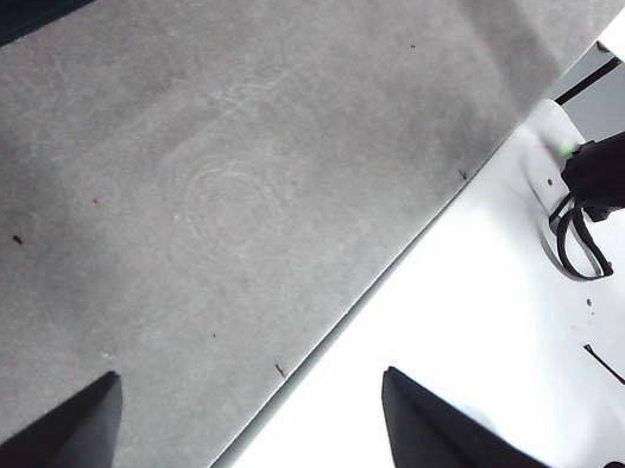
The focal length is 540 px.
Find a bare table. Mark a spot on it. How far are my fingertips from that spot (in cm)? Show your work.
Where the fingertips would meet: at (258, 384), depth ~ 12.3 cm
Bare table: at (221, 183), depth ~ 32.3 cm
Forward = object depth - fingertip depth = 32.3 - 12.3 = 20.0 cm
Right of the fingertips ~ -2.0 cm
Down from the fingertips ~ -7.3 cm
Straight-line distance = sqrt(forward**2 + right**2 + down**2) = sqrt(20.0**2 + (-2.0)**2 + (-7.3)**2) = 21.4 cm
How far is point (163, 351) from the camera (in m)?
0.288
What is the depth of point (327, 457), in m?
0.319
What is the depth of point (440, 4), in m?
0.446
